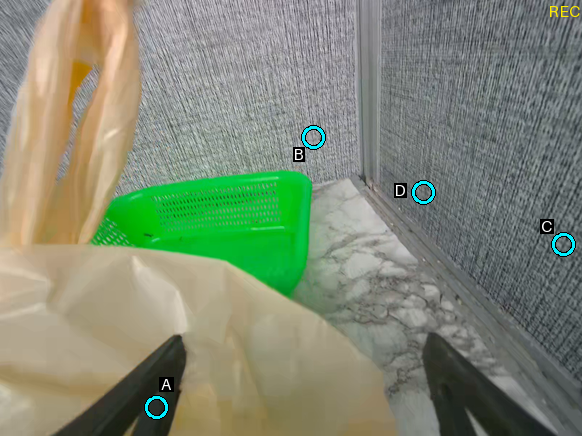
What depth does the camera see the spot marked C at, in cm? 23
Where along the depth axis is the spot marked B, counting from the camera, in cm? 50
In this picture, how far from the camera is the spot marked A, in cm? 8
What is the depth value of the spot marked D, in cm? 43
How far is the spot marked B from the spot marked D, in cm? 24
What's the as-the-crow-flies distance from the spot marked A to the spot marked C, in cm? 34
